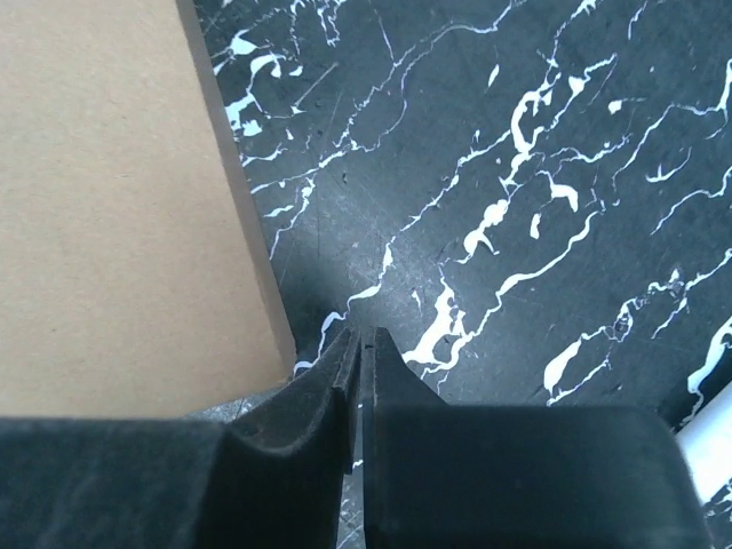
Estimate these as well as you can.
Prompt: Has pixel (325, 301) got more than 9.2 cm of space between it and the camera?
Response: yes

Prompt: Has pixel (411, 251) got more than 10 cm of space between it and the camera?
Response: yes

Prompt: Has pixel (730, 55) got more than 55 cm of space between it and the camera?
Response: no

